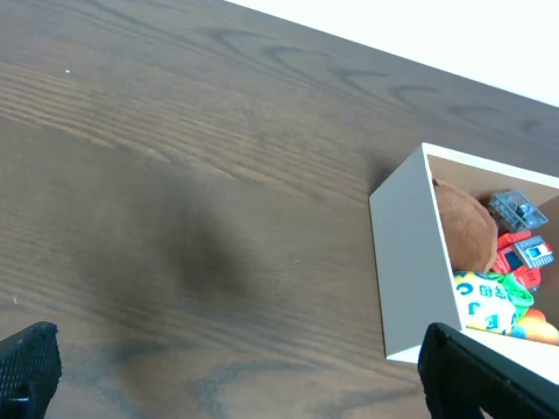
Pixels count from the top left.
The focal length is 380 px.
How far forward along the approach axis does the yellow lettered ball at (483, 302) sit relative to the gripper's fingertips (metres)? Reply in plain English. Ignoring sideways offset, the yellow lettered ball at (483, 302) is ahead of the fingertips along the approach axis by 0.174 metres.
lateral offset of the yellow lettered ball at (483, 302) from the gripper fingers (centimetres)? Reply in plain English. To line the gripper up with the yellow lettered ball at (483, 302), it needs to move 20.6 centimetres right.
